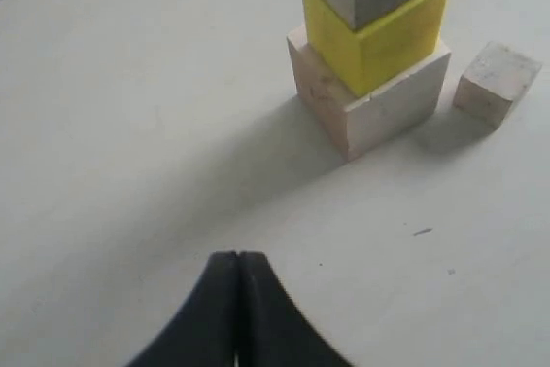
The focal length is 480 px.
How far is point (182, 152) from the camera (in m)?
0.42
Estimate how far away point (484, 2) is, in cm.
41.4
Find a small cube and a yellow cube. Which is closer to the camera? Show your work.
Small cube: at (497, 80), depth ≈ 33.9 cm
Yellow cube: at (367, 55), depth ≈ 27.9 cm
Comparison: 27.9 < 33.9
Closer to the camera: yellow cube
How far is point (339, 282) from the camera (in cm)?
34.6
